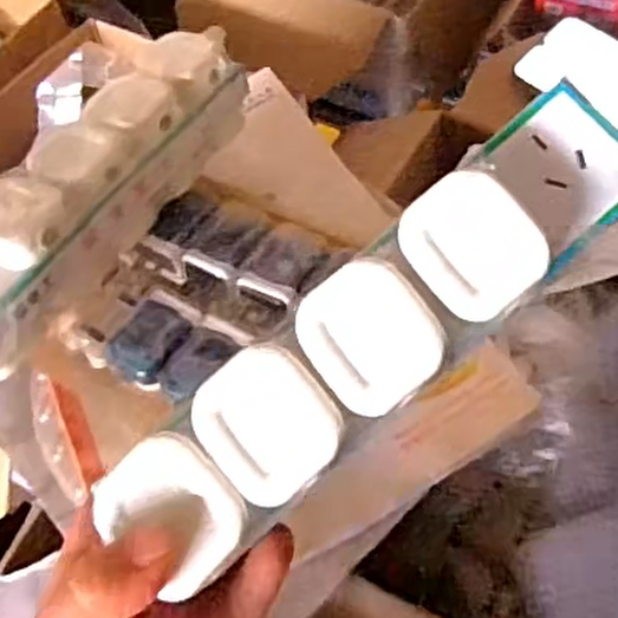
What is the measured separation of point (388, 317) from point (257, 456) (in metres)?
0.060

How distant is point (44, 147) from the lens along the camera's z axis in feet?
1.497

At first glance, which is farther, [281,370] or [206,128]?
[206,128]

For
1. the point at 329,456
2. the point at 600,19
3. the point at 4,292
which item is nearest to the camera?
the point at 329,456

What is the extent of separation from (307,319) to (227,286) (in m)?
0.180

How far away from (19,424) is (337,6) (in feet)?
1.270

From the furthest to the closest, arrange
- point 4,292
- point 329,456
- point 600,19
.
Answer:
point 600,19 > point 4,292 > point 329,456

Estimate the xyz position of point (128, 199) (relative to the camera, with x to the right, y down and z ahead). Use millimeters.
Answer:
(-96, -59, 470)

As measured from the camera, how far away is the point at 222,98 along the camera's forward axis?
1.644ft

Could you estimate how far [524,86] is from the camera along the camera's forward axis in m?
0.606

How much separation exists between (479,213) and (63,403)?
29.7cm

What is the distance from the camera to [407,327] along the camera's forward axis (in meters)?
0.288

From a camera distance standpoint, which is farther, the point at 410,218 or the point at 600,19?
the point at 600,19

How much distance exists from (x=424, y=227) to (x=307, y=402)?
6.8 cm

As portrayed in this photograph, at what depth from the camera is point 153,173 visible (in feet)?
1.548

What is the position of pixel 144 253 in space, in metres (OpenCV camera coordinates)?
(-0.091, -0.032, 0.497)

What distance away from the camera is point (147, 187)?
475mm

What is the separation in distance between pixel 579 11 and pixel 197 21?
1.029 ft

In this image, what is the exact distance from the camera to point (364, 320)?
29.1 cm

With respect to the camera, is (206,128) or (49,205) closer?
(49,205)

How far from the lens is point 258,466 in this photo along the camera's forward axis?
29.0cm

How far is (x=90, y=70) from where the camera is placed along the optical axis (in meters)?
0.530

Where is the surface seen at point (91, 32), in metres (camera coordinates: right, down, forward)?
(-0.178, -0.226, 0.706)
